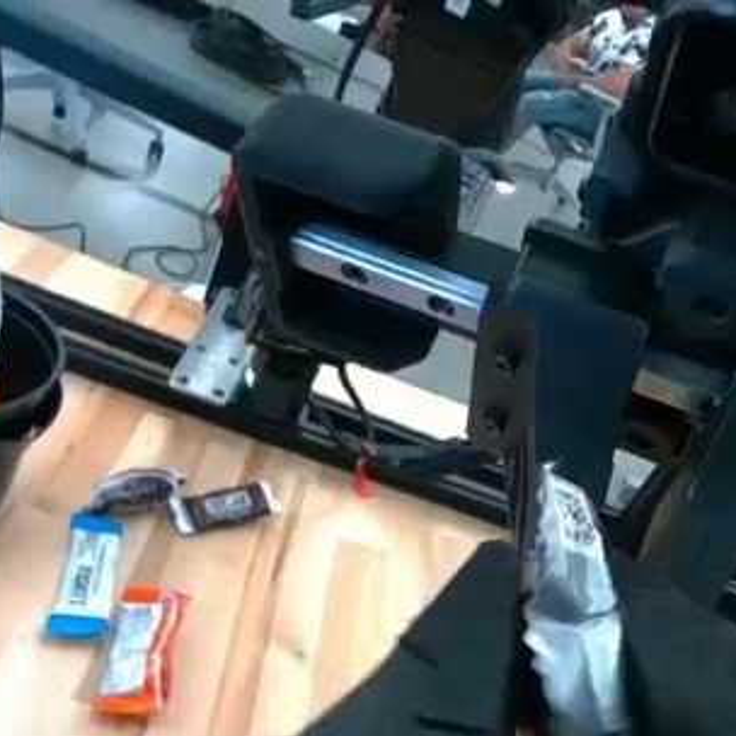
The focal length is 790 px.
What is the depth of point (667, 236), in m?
0.144
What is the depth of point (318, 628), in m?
0.551
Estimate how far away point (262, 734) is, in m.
0.471
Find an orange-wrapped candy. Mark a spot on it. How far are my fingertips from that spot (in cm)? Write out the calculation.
Where the fingertips would meet: pixel (556, 580), depth ≈ 11.0 cm
Orange-wrapped candy: pixel (134, 679), depth ≈ 44.4 cm
Forward = object depth − fingertip depth = 44.4 − 11.0 = 33.4 cm
Right of the fingertips ≈ -20.9 cm
Down from the fingertips ≈ 11.5 cm
Straight-line distance = √(forward² + right² + down²) = √(33.4² + (-20.9)² + 11.5²) = 41.0 cm
